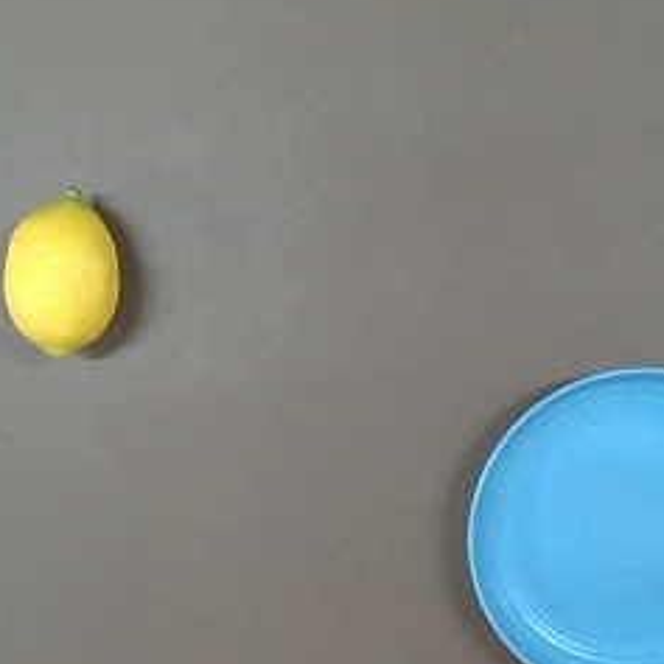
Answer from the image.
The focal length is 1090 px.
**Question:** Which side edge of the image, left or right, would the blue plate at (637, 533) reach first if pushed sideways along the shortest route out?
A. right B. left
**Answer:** A

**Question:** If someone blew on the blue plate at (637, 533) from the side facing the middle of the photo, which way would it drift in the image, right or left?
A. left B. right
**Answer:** B

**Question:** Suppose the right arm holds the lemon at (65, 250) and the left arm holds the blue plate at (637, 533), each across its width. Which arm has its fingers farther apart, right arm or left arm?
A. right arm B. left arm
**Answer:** B

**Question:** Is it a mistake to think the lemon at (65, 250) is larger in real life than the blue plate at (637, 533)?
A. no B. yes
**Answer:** B

